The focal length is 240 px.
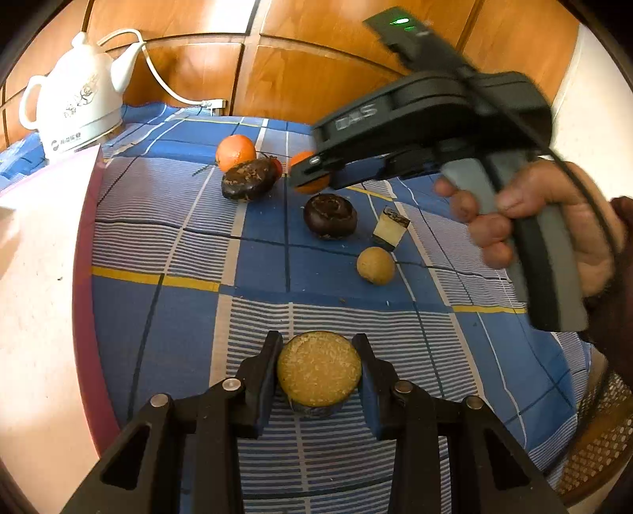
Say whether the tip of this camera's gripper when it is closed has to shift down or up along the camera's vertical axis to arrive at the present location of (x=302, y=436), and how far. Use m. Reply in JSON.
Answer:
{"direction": "down", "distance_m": 0.038}

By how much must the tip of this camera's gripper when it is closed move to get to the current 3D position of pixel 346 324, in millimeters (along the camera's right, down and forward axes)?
(19, -6, 13)

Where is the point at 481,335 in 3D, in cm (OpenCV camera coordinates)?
(14.4, 5.2, 16.9)

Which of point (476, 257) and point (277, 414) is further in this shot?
point (476, 257)

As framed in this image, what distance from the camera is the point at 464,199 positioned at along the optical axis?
0.343 feet

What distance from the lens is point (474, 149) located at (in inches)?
3.24

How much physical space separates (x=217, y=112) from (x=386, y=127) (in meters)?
0.39

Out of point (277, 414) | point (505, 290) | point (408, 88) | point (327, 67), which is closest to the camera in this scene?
point (408, 88)

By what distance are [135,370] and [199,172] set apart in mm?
187

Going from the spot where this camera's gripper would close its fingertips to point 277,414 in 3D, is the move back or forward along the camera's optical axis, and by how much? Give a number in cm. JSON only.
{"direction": "back", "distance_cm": 3.4}

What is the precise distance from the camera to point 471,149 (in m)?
0.08

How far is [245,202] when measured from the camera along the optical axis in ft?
0.63

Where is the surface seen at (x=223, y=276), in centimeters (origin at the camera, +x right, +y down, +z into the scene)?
(-5.4, 0.1, 13.9)

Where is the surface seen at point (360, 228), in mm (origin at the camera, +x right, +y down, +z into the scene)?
(42, -43, 215)

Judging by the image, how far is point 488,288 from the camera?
0.721ft

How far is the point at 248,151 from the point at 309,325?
161mm

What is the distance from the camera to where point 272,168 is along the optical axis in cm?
18.1

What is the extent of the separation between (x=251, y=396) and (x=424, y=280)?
0.17 m

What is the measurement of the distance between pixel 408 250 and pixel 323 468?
0.628ft

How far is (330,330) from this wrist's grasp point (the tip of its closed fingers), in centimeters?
1.2

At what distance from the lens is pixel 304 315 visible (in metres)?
0.14

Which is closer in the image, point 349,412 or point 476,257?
point 349,412

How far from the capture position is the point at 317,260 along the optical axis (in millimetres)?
171

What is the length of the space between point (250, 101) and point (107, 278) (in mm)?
405

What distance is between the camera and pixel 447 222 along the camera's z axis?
0.29 meters

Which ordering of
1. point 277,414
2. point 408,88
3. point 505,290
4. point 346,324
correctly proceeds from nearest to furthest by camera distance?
1. point 408,88
2. point 277,414
3. point 346,324
4. point 505,290

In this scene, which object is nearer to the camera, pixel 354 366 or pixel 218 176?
pixel 354 366
